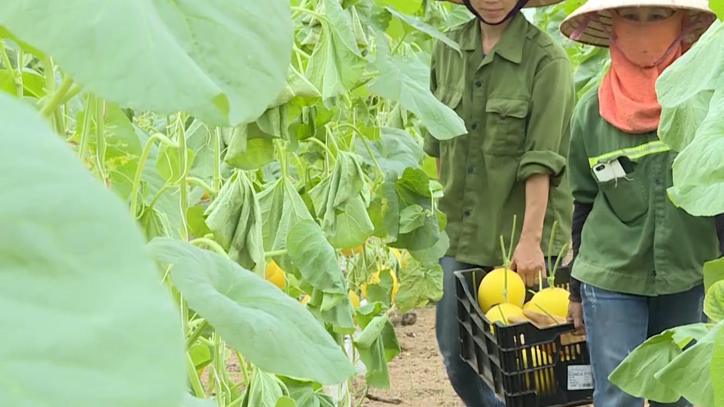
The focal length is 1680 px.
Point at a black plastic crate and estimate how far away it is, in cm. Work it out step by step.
Location: (509, 352)
Edges: (457, 307), (587, 404)
Span in pixels = sqrt((587 - 457)**2 + (404 - 307)**2) = 162 px
True span ~ 47.7 cm
Distance = focal length * true span / span in pixels = 1680 * 47.7 / 162 = 494.7 cm
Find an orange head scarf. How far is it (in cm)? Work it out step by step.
Location: (639, 69)
Edges: (617, 128), (676, 11)
Span in pixels = sqrt((676 - 617)**2 + (128 - 11)**2) = 131 px
True span ~ 36.7 cm
Distance = focal length * true span / span in pixels = 1680 * 36.7 / 131 = 470.7 cm
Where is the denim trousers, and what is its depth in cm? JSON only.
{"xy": [612, 348], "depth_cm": 468.1}
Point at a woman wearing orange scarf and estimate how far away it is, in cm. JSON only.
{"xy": [632, 200], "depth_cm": 474.1}
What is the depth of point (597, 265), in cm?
475.0
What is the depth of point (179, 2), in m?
2.337
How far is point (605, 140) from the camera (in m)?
4.779
